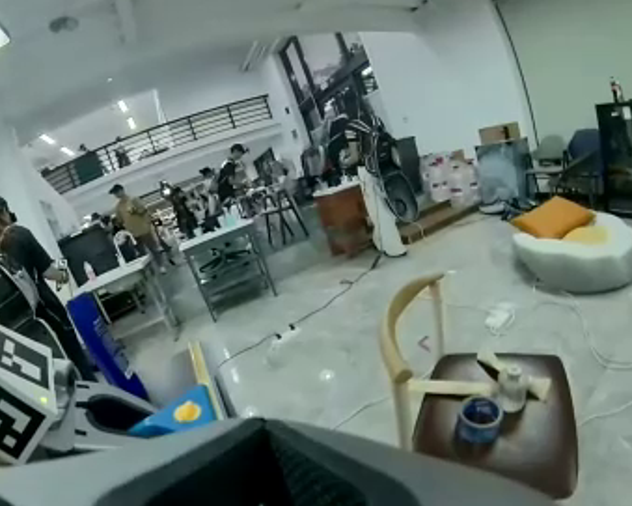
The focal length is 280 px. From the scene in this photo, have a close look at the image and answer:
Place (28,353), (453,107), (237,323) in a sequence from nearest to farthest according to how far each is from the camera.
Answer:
(28,353) < (237,323) < (453,107)

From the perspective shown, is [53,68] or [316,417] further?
[53,68]

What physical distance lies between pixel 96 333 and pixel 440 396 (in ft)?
2.44

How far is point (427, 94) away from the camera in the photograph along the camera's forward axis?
405.4 centimetres

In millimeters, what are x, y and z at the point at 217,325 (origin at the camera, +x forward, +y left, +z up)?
(2384, 891, -658)

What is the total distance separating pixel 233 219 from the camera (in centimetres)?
265.1

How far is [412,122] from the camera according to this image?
4.49 metres

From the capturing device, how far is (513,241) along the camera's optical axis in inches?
72.09

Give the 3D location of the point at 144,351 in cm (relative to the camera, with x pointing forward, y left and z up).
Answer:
(226.2, 162.3, -93.1)

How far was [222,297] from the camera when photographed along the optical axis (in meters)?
3.05

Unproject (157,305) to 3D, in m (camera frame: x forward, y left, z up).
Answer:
(2.292, 1.448, -0.465)

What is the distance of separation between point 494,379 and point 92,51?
351.9 cm

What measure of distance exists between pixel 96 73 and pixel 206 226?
6.259ft

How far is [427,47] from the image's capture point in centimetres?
369.0

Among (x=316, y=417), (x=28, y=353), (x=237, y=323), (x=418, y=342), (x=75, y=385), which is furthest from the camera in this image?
(x=237, y=323)

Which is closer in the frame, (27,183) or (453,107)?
(27,183)

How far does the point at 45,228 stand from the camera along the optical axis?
1941 millimetres

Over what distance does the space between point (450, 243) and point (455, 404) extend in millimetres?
2345

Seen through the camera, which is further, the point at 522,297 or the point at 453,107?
the point at 453,107

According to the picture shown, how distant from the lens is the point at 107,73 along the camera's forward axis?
2045mm

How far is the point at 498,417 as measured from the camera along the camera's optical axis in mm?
475

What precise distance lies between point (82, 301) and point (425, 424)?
72.1cm

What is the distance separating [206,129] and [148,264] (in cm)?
355.6
